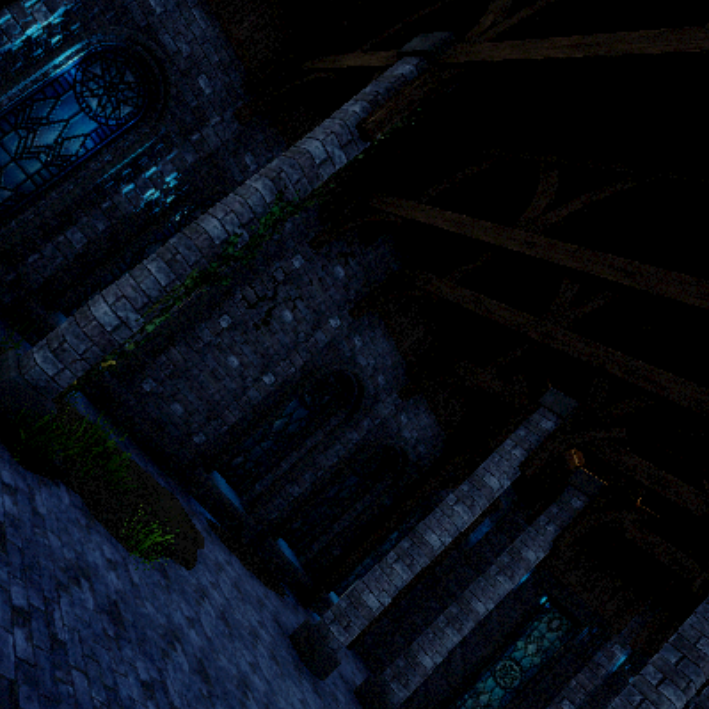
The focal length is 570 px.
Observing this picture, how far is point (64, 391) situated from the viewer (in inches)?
241

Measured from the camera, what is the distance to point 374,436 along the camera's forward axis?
15026mm

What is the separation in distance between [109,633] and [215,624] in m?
3.12

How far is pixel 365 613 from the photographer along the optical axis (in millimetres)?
11166

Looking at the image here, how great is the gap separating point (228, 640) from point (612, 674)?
496 inches

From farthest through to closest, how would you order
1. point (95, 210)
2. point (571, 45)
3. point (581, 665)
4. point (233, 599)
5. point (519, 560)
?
point (581, 665), point (519, 560), point (233, 599), point (95, 210), point (571, 45)

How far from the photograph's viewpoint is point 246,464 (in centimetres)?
1354

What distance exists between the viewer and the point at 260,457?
539 inches

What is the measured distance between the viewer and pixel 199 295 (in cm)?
1061

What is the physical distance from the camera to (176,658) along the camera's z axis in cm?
582

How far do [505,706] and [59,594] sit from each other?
1576cm

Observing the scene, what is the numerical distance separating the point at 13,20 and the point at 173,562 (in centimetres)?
807

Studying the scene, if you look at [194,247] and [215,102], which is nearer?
[194,247]

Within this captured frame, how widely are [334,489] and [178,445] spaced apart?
5.21m

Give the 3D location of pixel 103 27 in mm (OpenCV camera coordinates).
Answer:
(-3785, -4939, 7744)

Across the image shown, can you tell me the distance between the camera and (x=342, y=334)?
13087 mm

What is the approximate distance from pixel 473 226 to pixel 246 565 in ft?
27.6

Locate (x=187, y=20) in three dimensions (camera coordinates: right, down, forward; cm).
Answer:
(-275, -548, 858)

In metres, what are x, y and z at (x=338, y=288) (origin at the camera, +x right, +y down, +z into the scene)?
(-0.44, -1.49, 12.50)

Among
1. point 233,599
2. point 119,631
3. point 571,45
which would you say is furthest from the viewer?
point 233,599

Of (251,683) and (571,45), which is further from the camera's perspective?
(251,683)

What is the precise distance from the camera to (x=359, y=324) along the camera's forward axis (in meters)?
13.3

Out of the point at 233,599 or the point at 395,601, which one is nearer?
the point at 233,599
